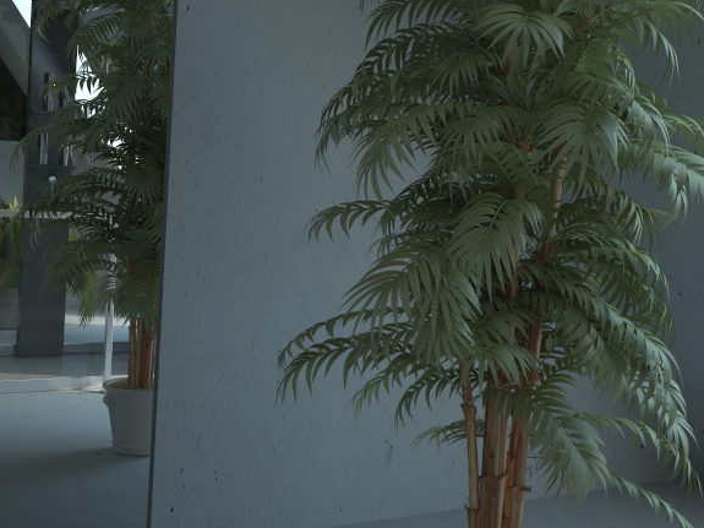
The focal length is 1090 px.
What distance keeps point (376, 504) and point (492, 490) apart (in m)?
1.23

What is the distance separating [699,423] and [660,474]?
347 millimetres

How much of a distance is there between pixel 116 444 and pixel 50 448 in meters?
0.19

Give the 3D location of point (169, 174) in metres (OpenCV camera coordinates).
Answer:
(-0.51, -0.25, 3.04)

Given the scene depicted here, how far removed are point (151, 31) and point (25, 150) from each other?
0.48 meters

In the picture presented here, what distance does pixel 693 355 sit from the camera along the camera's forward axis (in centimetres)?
375

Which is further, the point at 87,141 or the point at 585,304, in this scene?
the point at 87,141

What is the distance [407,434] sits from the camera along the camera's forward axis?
11.7 feet

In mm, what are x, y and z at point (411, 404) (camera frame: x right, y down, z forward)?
(196, 460, 3559)

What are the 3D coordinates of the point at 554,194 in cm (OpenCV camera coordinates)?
(43, -15, 231)

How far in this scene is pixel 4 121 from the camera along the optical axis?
280 centimetres

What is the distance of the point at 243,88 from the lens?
123 inches

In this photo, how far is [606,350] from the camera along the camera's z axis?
2.15 meters

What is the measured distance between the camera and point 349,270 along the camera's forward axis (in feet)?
11.1

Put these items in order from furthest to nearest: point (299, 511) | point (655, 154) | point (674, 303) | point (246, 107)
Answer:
1. point (674, 303)
2. point (299, 511)
3. point (246, 107)
4. point (655, 154)

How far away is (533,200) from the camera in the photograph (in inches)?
89.9

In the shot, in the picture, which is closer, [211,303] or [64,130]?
[64,130]

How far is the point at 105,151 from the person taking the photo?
116 inches

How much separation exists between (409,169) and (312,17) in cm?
58

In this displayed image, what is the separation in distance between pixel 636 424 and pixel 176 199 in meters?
1.41

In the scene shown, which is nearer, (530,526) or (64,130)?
(64,130)

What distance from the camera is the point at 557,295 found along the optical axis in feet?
7.45

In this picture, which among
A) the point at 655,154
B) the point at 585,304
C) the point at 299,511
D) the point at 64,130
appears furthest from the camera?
the point at 299,511
